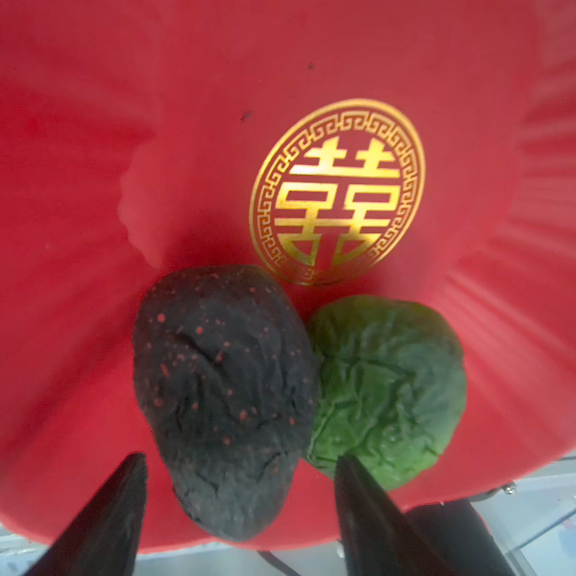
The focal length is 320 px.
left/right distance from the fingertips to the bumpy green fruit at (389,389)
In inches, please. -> Right: 1.6 inches.
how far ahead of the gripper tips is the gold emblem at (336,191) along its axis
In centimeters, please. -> 4.5 centimeters.
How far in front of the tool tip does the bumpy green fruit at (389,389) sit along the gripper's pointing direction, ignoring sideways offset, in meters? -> 0.009 meters.
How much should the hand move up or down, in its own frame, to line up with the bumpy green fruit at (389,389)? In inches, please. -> Up: 0.9 inches.
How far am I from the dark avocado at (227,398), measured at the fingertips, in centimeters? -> 3.2 centimeters.
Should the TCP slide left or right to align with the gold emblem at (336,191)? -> Right.
